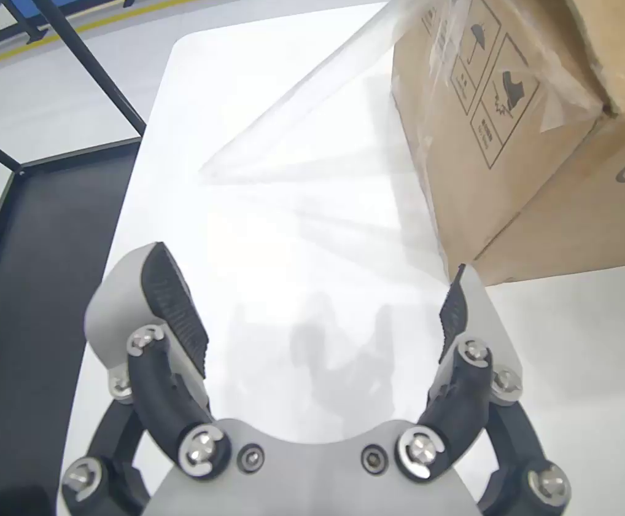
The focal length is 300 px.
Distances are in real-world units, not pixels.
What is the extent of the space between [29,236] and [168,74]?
1.632 ft

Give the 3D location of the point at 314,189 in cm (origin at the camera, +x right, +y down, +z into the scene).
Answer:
(0.2, -6.5, 27.6)

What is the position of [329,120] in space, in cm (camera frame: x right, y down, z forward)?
(1.8, -14.9, 31.2)

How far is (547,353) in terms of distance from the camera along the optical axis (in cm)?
19.2

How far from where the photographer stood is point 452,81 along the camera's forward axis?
16.2 centimetres

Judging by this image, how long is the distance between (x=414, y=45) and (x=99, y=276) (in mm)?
602

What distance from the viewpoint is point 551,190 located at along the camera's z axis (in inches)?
4.36

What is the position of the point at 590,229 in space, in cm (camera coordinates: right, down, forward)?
(14.5, -1.5, 14.5)

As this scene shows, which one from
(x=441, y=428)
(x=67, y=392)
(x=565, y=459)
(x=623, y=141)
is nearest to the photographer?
(x=441, y=428)

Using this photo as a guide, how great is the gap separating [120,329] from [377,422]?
0.17 meters

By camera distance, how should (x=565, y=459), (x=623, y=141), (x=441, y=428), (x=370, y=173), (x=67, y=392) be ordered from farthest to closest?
(x=67, y=392)
(x=370, y=173)
(x=565, y=459)
(x=623, y=141)
(x=441, y=428)

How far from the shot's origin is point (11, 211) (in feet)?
2.06

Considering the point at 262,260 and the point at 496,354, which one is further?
the point at 262,260

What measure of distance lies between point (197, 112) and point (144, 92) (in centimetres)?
145.6

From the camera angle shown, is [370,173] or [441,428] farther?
[370,173]

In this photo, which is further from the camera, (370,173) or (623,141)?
(370,173)

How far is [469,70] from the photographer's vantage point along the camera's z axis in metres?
0.14

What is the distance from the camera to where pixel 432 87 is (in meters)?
0.19

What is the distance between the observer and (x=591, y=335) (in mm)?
193

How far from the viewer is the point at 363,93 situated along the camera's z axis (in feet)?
1.06

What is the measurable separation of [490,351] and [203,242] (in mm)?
243

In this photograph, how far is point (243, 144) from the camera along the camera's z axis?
31.3 centimetres

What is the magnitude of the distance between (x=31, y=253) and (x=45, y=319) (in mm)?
168
